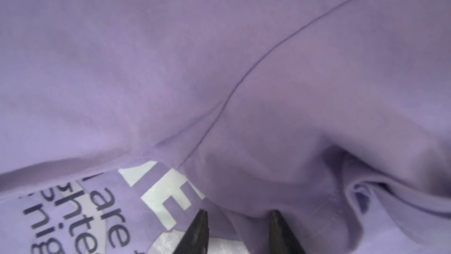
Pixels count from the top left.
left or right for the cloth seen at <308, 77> right
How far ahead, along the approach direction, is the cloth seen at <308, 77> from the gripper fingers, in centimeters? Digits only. 2.8
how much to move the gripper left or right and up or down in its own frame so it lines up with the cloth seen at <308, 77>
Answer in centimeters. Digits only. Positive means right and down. 3.6, -6.1
